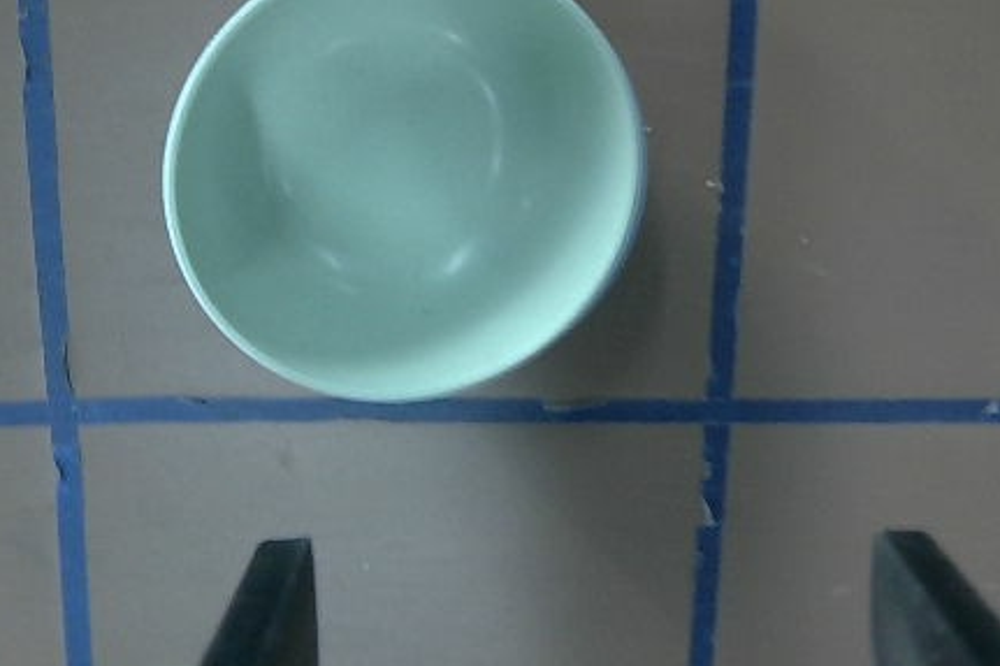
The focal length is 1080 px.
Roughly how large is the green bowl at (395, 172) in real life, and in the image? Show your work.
True size ≈ 13.8 cm
Edges: (232, 341), (571, 1)
Size in the image = sqrt((571 - 232)^2 + (341 - 1)^2) = 480 px
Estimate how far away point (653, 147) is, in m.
0.379
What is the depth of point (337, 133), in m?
0.360
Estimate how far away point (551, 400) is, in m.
0.396
